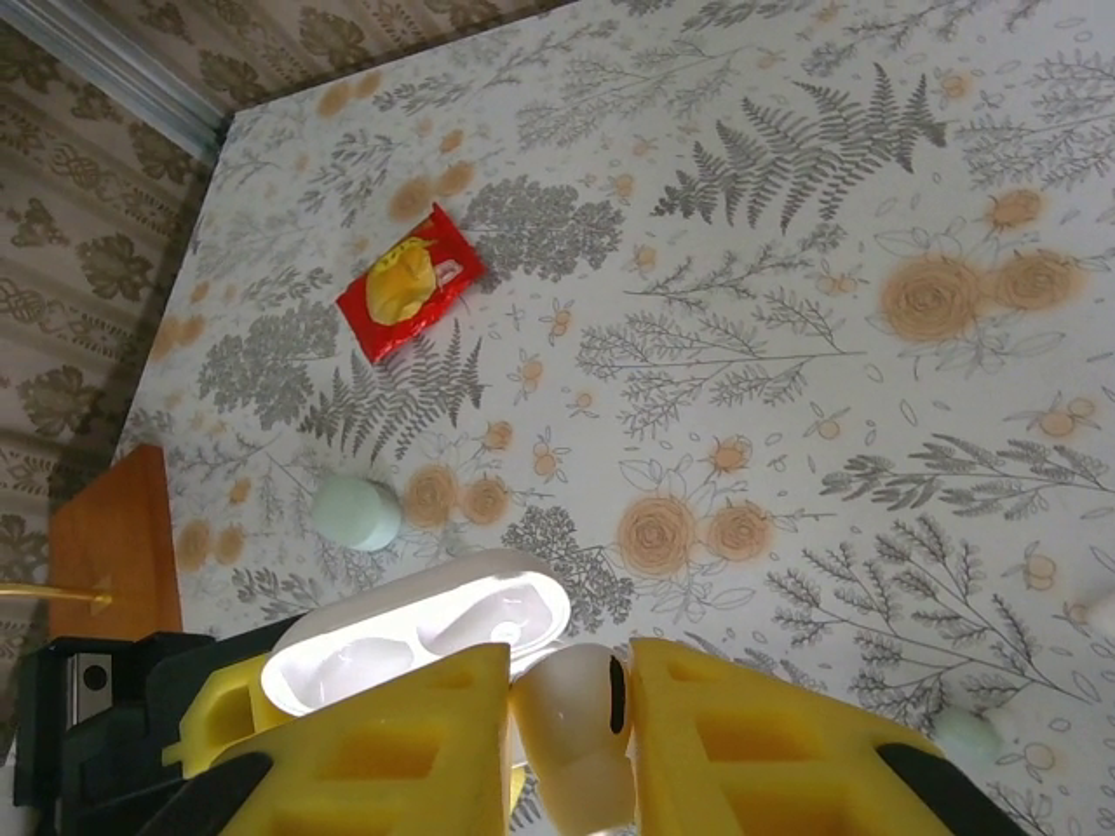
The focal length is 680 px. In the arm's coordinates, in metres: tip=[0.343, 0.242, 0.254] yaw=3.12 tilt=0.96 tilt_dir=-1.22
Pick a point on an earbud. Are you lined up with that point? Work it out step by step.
Earbud: at (570, 709)
Spot straight below the gripper: (571, 676)
Gap right in the image ≈ 0.003 m
Gap up in the image ≈ -0.005 m
Image right, in the arm's axes = (cos(yaw), sin(yaw)) = (cos(3.12), sin(3.12)) = (-1.000, 0.022)
Image up, in the arm's axes = (-sin(yaw), cos(yaw)) = (-0.022, -1.000)
Move = gap right * image right + gap up * image up = 0.003 * (-1.000, 0.022) + (-0.005) * (-0.022, -1.000) = (-0.003, 0.005) m
Target = tip + move = (0.343, 0.242) + (-0.003, 0.005) = (0.340, 0.247) m
Distance to move = sqrt((-0.003)^2 + 0.005^2) = 0.006 m
Lined up (within 0.02 m)? 0.006 < 0.02, so yes
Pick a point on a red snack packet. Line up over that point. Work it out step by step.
Red snack packet: at (455, 262)
Spot straight below the gripper: (571, 676)
Gap right in the image ≈ -0.186 m
Gap up in the image ≈ 0.276 m
Image right, in the arm's axes = (cos(yaw), sin(yaw)) = (cos(3.12), sin(3.12)) = (-1.000, 0.022)
Image up, in the arm's axes = (-sin(yaw), cos(yaw)) = (-0.022, -1.000)
Move = gap right * image right + gap up * image up = -0.186 * (-1.000, 0.022) + 0.276 * (-0.022, -1.000) = (0.180, -0.280) m
Target = tip + move = (0.343, 0.242) + (0.180, -0.280) = (0.523, -0.038) m
Distance to move = sqrt(0.180^2 + (-0.280)^2) = 0.333 m
Lined up to begin with (within 0.02 m)? 0.333 >= 0.02, so no
